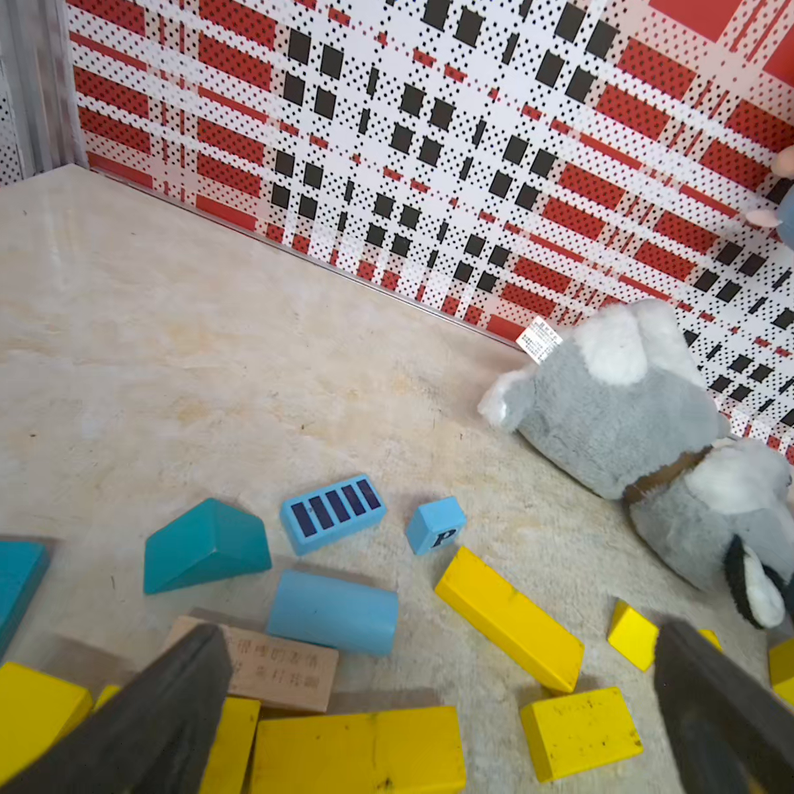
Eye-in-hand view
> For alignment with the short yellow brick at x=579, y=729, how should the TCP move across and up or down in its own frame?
7.3 cm right and 16.2 cm down.
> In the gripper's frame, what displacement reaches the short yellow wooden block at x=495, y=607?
3.3 cm right, 13.5 cm down and 11.7 cm forward.
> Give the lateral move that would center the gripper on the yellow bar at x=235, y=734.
8.2 cm left.
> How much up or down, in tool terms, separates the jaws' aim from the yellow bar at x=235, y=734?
10.8 cm down.
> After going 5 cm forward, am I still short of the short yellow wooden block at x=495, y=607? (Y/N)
Y.
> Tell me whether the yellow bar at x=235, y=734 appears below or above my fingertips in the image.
Below.
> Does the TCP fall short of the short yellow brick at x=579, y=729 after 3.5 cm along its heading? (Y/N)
Y.
